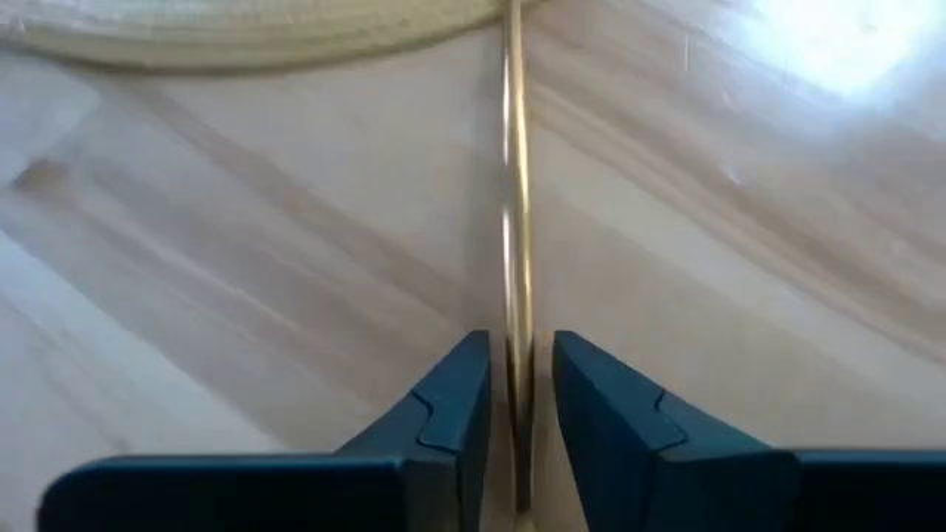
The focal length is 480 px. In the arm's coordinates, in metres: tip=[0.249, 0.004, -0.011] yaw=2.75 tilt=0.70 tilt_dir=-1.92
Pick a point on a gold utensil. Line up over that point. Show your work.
Gold utensil: at (513, 222)
Spot straight below the gripper: (528, 350)
Offset right in the image ≈ -0.002 m
Offset up in the image ≈ 0.035 m
Image right, in the arm's axes = (cos(yaw), sin(yaw)) = (cos(2.75), sin(2.75)) = (-0.924, 0.382)
Image up, in the arm's axes = (-sin(yaw), cos(yaw)) = (-0.382, -0.924)
Move = offset right × image right + offset up × image up = -0.002 × (-0.924, 0.382) + 0.035 × (-0.382, -0.924) = (-0.012, -0.033) m
Target = tip + move = (0.249, 0.004) + (-0.012, -0.033) = (0.237, -0.029) m
Distance to move = √((-0.012)² + (-0.033)²) = 0.035 m
Lined up already (within 0.02 m)? 0.035 ≥ 0.02, so no
